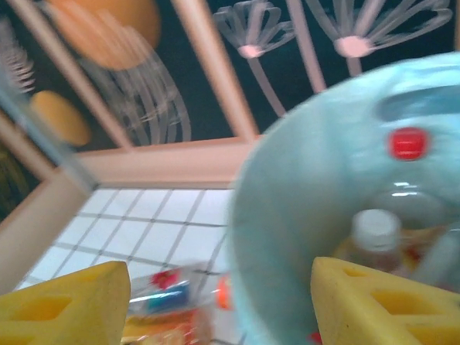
1. For a narrow frame that holds only half the photo, left or right, which half should go in so the red cap near (409, 143) is included?
Options: right | left
right
2. After mirroring the image left-to-right, which would appear higher, the bottle near (376, 228) or the red cap near (409, 143)?
Options: the red cap | the bottle
the red cap
